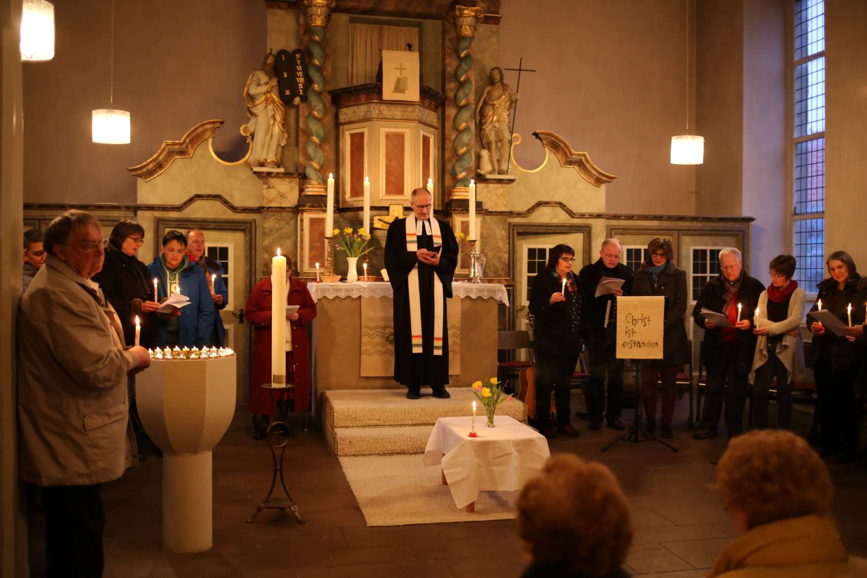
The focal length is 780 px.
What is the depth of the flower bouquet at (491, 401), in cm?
499.2
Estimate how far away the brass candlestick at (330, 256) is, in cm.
731.2
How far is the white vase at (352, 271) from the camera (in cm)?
736.7
